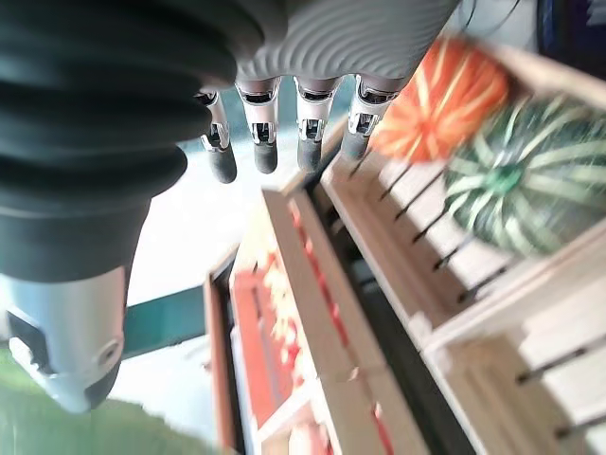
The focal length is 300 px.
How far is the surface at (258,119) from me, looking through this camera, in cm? Approximately 15.0 centimetres.
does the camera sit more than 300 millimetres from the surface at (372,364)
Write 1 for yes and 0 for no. 1
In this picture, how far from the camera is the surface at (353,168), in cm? I'd say 76.7 centimetres.
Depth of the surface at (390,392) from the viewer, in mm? 469 millimetres.
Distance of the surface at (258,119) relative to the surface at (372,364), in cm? They're about 46.3 centimetres apart.
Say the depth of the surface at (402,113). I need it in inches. The surface at (402,113) sits about 21.6 inches away.
